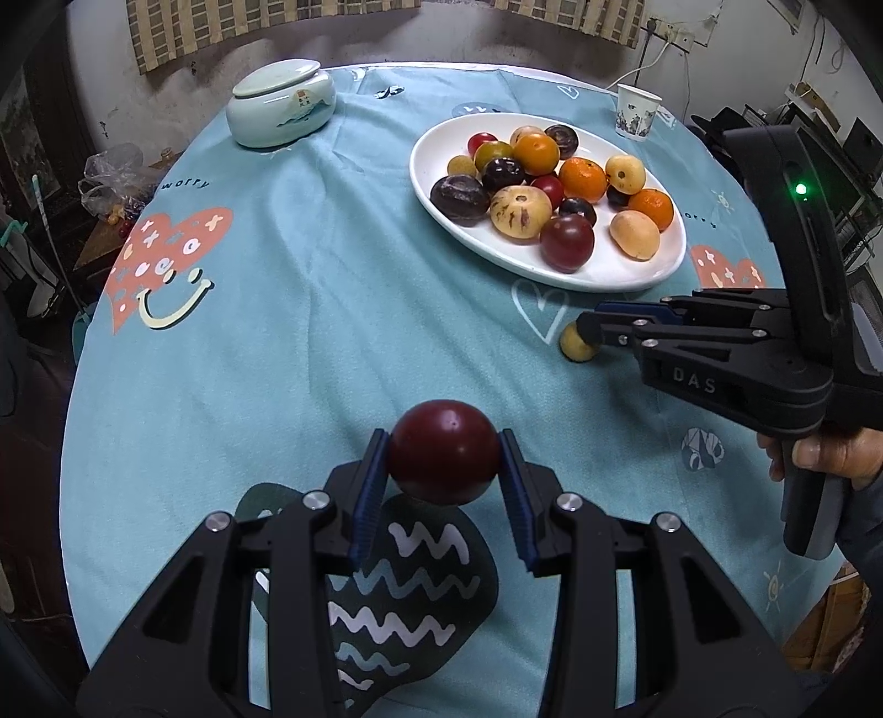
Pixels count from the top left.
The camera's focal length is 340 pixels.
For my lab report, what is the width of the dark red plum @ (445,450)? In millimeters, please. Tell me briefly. My estimate is 38 millimetres.
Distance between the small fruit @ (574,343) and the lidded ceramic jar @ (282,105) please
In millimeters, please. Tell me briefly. 359 millimetres
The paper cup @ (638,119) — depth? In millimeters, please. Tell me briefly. That's 349 millimetres.
